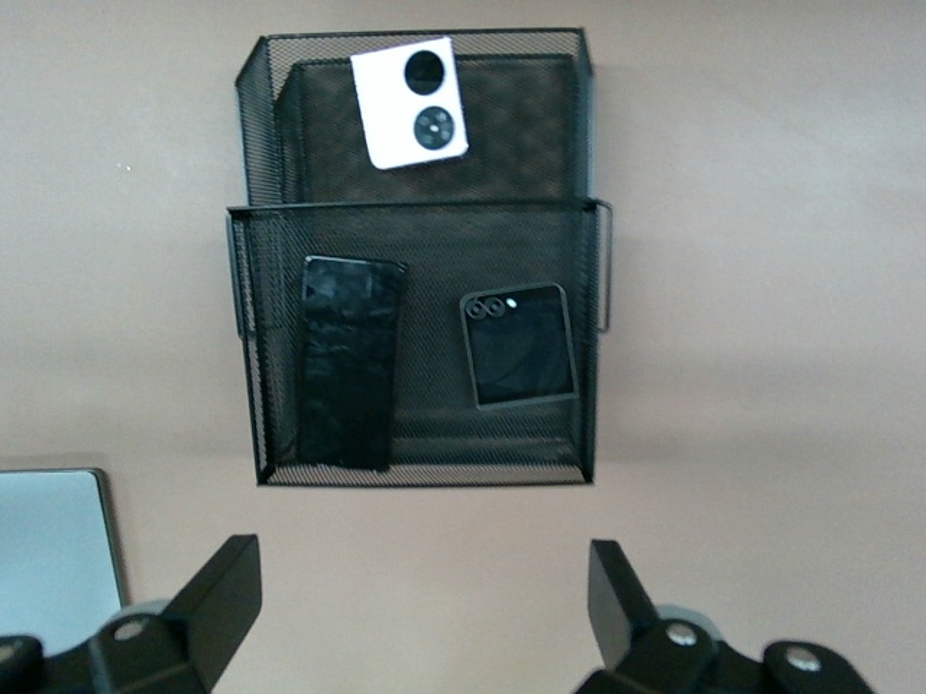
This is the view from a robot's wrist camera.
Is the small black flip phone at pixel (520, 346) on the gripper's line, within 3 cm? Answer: No
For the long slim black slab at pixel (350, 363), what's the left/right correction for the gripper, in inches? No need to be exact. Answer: Left by 3 in
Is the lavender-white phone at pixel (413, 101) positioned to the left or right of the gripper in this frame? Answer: Left
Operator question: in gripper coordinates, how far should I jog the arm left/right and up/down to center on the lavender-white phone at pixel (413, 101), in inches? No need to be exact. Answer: Left by 1 in, up by 8 in
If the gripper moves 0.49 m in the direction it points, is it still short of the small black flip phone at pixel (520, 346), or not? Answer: No
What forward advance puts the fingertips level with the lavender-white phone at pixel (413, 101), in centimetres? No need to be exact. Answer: Roughly 28 cm
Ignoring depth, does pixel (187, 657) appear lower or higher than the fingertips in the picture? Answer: Lower
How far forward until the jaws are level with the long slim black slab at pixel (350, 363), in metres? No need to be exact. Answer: Roughly 0.24 m
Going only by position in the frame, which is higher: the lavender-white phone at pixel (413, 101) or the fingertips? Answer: The lavender-white phone at pixel (413, 101)
